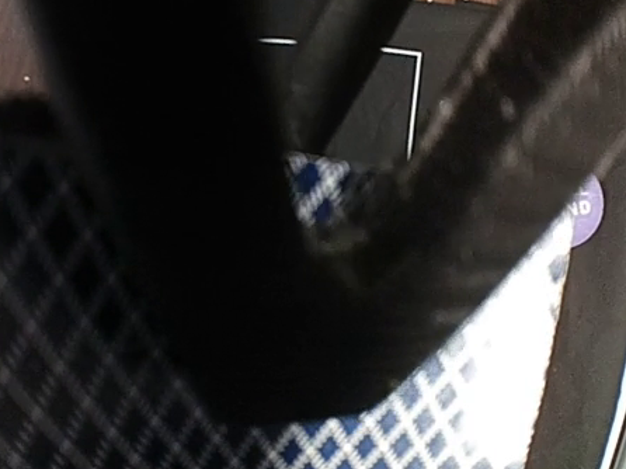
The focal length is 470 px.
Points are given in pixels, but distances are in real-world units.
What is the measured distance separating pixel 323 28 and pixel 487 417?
0.06 meters

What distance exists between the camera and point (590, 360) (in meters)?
0.21

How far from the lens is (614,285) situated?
20.7cm

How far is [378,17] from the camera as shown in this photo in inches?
2.50

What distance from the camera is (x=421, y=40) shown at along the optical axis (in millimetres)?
227

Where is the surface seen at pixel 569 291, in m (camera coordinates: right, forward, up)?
(0.129, 0.213, -0.030)

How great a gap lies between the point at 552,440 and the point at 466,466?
212mm

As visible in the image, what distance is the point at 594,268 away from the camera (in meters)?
0.21

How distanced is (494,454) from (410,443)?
0.01 meters

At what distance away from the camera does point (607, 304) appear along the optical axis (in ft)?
0.68

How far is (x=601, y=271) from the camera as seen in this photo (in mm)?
209

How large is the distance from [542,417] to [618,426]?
4.8cm

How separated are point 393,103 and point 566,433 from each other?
7.72 inches

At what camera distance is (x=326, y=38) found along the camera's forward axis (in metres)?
0.06

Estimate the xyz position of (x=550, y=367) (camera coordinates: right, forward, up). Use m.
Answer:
(0.120, 0.213, -0.068)

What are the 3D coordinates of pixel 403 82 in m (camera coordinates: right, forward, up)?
(0.047, 0.230, 0.078)

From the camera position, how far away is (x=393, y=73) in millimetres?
230

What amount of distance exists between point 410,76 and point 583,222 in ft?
0.38
